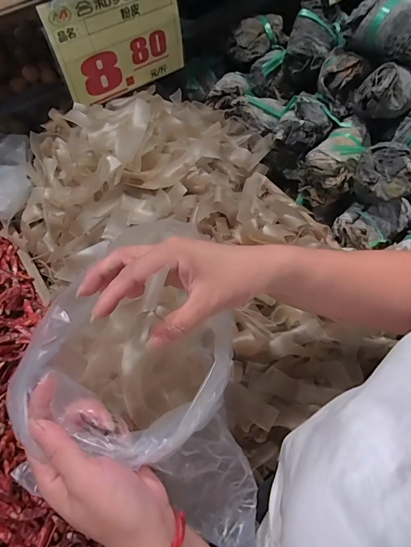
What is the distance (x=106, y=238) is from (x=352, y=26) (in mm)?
471

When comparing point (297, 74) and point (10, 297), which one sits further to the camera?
point (297, 74)

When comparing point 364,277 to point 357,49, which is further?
point 357,49

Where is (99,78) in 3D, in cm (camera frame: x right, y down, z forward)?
(-16.3, -29.9, 54.2)

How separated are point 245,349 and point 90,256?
0.229m

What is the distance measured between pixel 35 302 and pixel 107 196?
19.4 cm

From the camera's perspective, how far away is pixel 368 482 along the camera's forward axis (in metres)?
0.206

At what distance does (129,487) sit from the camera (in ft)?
0.791

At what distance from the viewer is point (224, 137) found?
0.572m

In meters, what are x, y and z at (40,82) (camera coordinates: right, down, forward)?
(-0.329, -0.383, 0.702)

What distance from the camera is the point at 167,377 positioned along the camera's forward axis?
34.4 centimetres

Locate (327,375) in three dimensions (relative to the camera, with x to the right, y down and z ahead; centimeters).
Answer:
(14.7, 12.4, 45.1)

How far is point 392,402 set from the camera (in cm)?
23.9

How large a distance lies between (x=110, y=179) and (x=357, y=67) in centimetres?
39.6

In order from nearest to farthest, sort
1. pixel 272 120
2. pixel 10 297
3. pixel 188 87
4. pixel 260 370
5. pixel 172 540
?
1. pixel 172 540
2. pixel 260 370
3. pixel 10 297
4. pixel 272 120
5. pixel 188 87

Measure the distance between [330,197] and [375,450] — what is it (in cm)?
42.5

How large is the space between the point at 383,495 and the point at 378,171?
16.58 inches

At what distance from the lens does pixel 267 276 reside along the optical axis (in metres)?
0.285

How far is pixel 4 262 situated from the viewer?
0.530 metres

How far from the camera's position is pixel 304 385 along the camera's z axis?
1.474 ft

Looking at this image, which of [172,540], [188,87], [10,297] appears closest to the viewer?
[172,540]

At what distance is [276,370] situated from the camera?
45.4 cm
